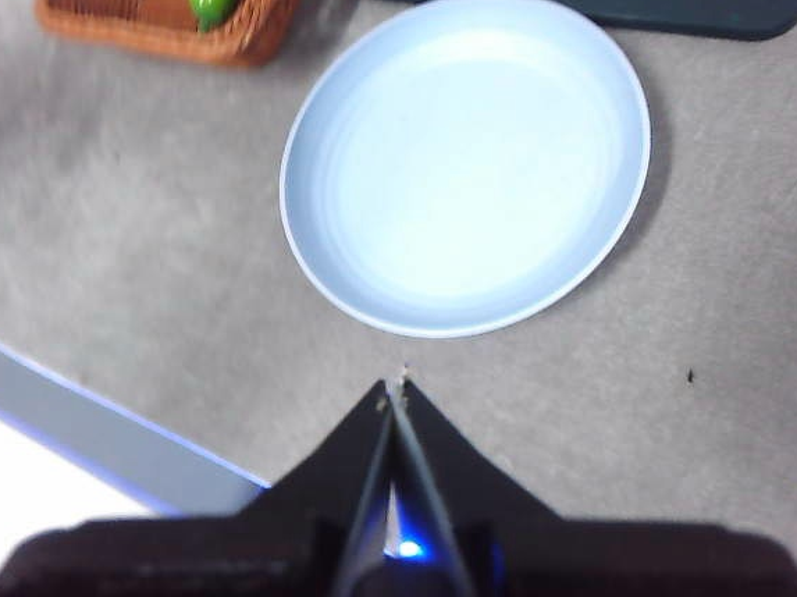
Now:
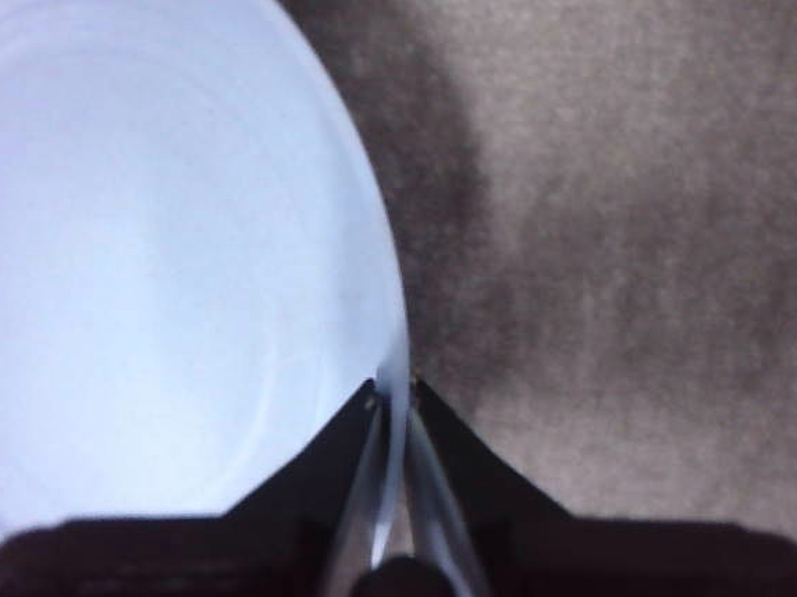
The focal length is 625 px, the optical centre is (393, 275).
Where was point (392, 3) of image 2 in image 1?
[634, 61]
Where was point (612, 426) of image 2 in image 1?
[707, 226]
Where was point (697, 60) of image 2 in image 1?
[757, 94]
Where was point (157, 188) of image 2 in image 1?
[508, 114]
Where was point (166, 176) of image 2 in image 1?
[514, 110]
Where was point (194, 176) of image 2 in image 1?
[528, 111]
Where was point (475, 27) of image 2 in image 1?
[669, 73]
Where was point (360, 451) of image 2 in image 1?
on the gripper
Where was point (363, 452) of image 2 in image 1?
on the gripper
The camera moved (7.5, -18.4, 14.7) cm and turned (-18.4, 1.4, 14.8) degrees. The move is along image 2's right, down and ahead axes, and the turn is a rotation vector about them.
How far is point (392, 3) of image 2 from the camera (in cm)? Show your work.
In image 1: (634, 61)
Lens distortion: small
Corrected for the turn = (634, 61) rotated by (18.4, -1.4, -14.8) degrees = (560, -265)
Disparity in y = -265 - 3 = -268 px
Pixels from centre = -265 - 275 = -540 px
Depth = (focal length * move down - pixels from centre * move ahead) / disparity = (625 * (-18.4) - (-540) * 14.7) / (-268) = (-11500 - (-7938)) / (-268) = -3562 / (-268) = 13.3 cm
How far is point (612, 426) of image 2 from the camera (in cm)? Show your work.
In image 1: (707, 226)
Lens distortion: small
Corrected for the turn = (707, 226) rotated by (18.4, -1.4, -14.8) degrees = (667, -72)
Disparity in y = -72 - 426 = -498 px
Pixels from centre = -72 - 275 = -347 px
Depth = (focal length * move down - pixels from centre * move ahead) / disparity = (625 * (-18.4) - (-347) * 14.7) / (-498) = (-11500 - (-5100.9)) / (-498) = -6399.1 / (-498) = 12.8 cm
